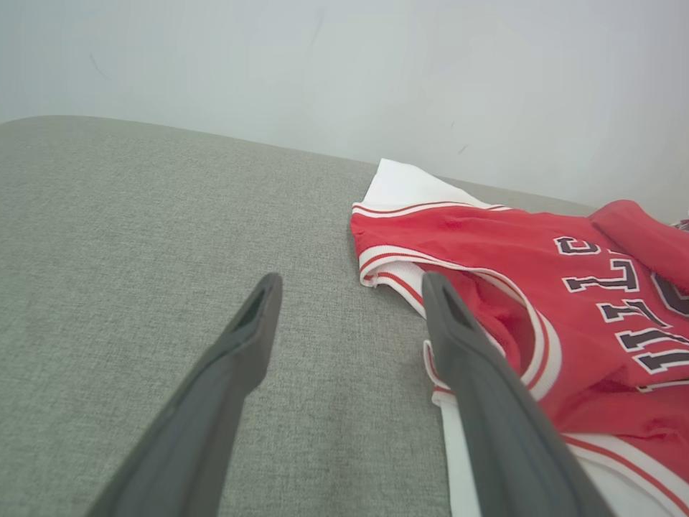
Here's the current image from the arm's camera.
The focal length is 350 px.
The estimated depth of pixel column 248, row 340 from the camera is 82mm.
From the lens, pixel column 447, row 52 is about 522mm away.
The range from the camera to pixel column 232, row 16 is 490mm.
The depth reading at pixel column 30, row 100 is 529mm.
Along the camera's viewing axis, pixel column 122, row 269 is 202mm out.
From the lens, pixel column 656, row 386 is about 176mm away.
